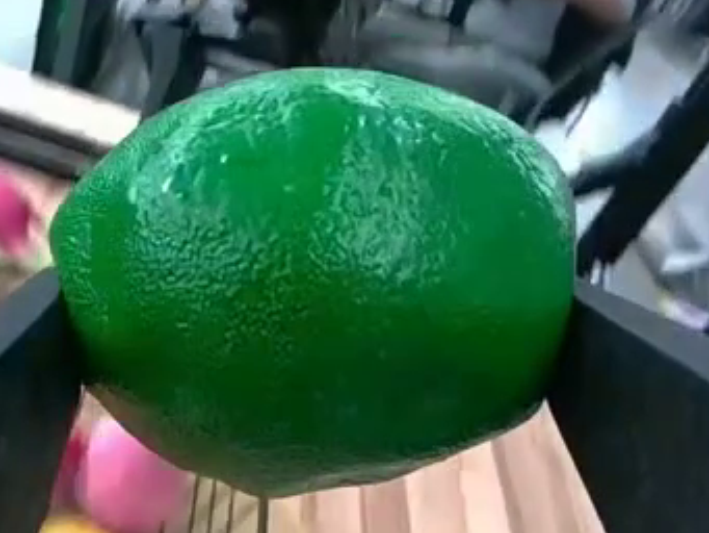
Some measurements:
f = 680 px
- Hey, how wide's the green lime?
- Just about 6.9 cm.
